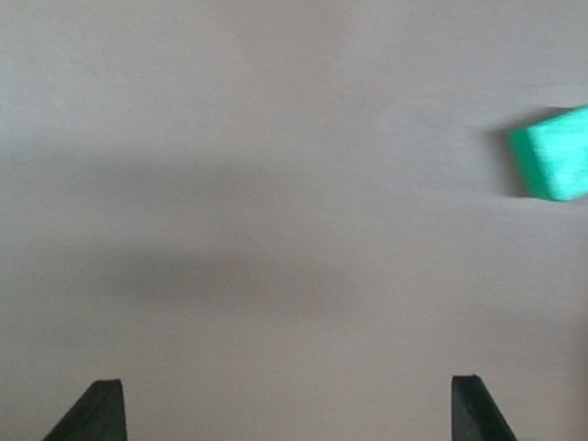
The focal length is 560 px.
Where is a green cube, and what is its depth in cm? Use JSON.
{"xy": [572, 154], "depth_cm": 33.4}
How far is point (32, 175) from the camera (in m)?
0.390
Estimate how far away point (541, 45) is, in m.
0.377
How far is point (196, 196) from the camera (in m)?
0.389
